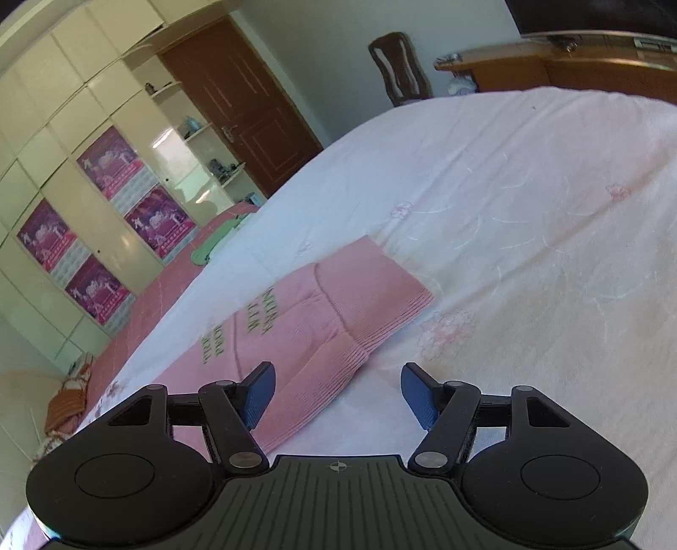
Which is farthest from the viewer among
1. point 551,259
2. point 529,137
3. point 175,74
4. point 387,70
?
point 175,74

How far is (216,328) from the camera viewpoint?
0.906ft

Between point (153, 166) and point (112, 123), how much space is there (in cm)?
49.2

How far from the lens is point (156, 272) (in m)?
2.10

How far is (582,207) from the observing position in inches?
5.65

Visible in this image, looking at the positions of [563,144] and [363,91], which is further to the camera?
[363,91]

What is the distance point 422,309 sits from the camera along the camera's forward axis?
0.17 meters

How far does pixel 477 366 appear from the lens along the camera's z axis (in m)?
0.13

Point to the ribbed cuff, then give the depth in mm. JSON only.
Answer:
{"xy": [372, 305], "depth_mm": 188}

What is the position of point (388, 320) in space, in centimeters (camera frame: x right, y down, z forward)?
(2.7, 1.5, 17.4)

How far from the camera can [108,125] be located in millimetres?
1547

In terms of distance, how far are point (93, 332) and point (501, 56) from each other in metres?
3.05

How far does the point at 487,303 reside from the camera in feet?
0.48

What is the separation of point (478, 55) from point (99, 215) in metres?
2.52

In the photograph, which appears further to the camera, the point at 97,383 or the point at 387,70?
the point at 387,70

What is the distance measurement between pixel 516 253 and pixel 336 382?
123 millimetres

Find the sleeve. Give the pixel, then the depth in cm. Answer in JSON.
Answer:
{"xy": [296, 334], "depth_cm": 21.0}

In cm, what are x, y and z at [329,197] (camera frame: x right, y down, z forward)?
(-1.0, -9.9, 31.4)

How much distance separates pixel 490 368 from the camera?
0.417 feet
